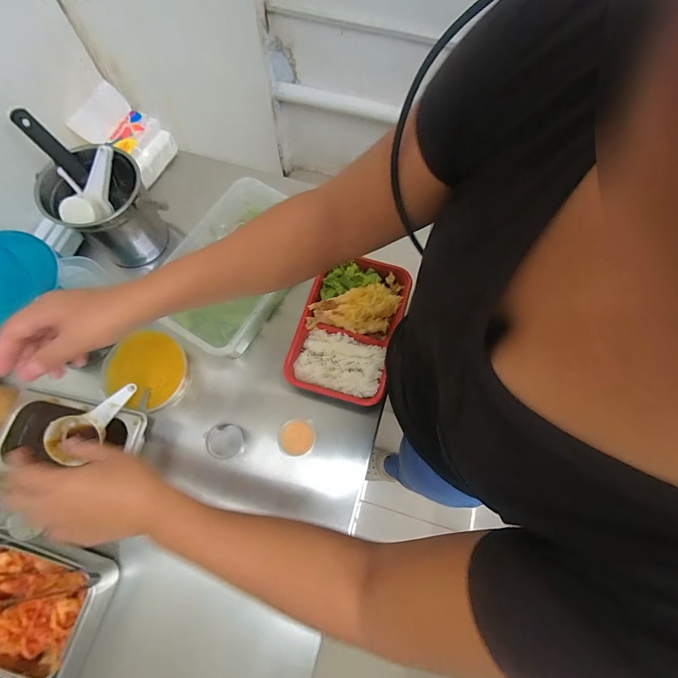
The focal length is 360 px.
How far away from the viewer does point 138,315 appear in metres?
0.320

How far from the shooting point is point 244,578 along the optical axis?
0.281 m

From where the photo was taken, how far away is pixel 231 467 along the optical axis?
589mm

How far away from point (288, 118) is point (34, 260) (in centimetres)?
124.5

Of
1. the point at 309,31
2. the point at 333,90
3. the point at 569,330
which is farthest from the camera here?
the point at 333,90

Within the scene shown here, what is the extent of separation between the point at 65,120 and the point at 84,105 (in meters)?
0.038

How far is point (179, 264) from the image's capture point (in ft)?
1.072

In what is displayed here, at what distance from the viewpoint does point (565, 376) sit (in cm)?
17.9

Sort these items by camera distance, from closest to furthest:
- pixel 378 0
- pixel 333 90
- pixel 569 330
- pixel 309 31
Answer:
pixel 569 330
pixel 378 0
pixel 309 31
pixel 333 90

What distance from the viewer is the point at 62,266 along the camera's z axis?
16.83 inches

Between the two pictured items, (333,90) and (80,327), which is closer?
(80,327)

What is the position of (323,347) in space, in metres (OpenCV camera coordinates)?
(-0.022, 0.012, 0.502)

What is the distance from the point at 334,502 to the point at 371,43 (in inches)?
49.85

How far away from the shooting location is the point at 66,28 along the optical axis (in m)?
0.538

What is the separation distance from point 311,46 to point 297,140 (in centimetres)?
37.5

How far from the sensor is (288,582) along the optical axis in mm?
272

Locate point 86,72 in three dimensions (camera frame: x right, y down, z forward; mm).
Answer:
(-411, -435, 584)

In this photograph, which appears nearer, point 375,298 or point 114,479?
point 114,479

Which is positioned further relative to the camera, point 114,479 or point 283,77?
point 283,77

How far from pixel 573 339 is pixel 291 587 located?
260 mm

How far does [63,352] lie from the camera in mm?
298

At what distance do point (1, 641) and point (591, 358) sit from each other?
62.4cm

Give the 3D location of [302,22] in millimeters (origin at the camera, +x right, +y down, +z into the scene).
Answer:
(-110, -943, 1067)
